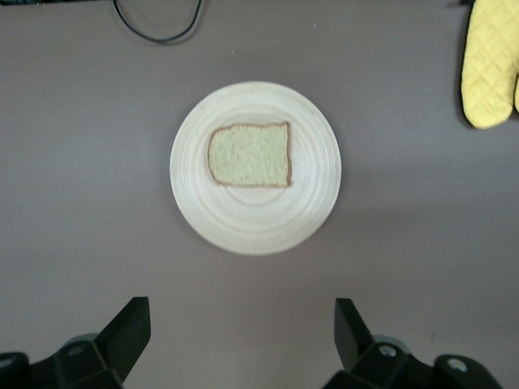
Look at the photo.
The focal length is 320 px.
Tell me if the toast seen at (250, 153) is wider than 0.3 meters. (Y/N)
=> N
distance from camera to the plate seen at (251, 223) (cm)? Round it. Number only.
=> 59
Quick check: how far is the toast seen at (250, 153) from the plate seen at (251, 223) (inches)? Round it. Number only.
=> 5
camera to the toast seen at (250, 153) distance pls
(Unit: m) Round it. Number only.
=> 0.56
